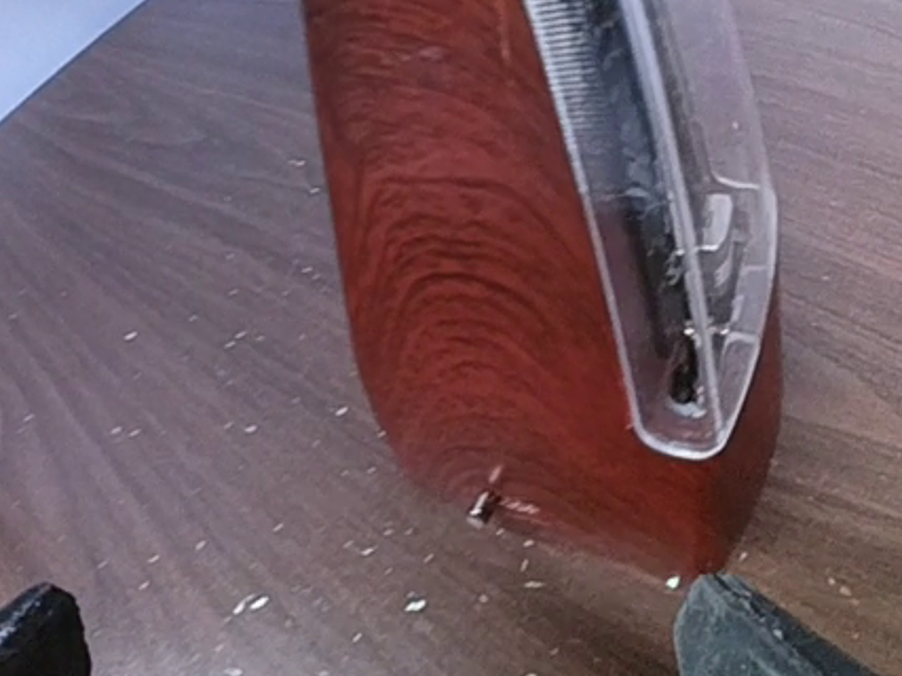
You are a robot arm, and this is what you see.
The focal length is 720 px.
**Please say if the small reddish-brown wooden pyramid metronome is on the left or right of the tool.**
Right.

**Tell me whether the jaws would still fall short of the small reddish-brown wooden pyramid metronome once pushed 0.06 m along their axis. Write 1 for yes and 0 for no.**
0

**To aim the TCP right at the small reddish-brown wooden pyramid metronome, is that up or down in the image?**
Up.

